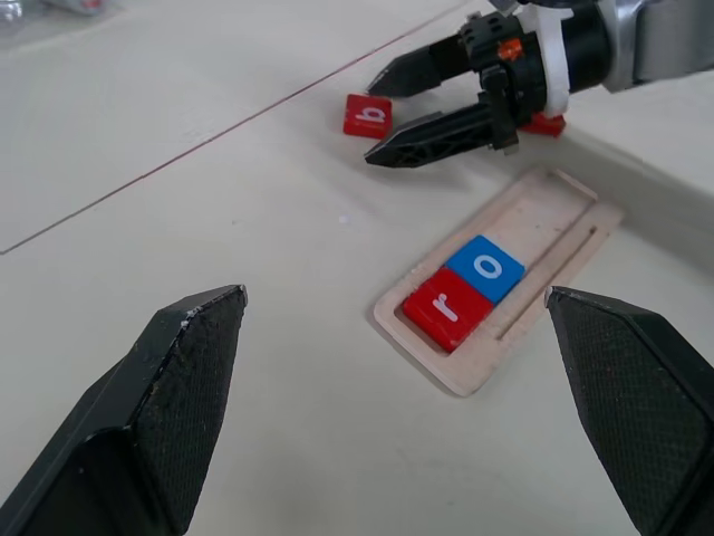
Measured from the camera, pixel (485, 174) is 27.6 centimeters away.
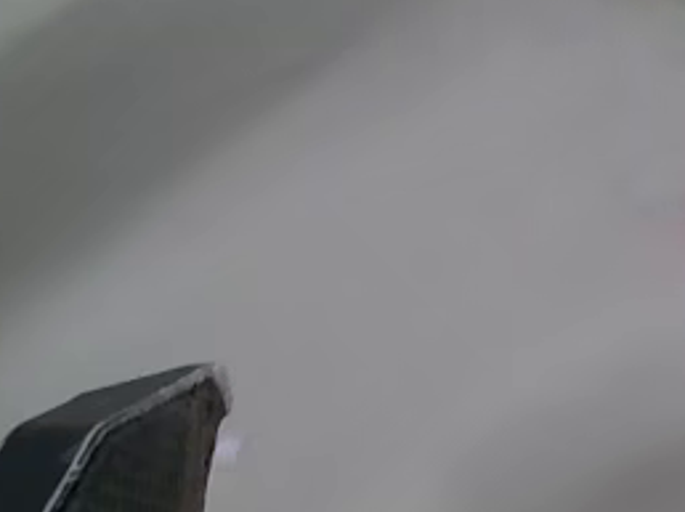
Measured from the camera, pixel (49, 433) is 8.0 centimeters away.
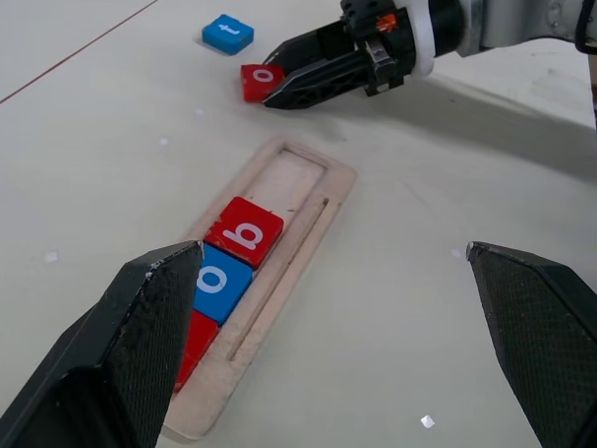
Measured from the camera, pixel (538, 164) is 27.0 centimeters away.
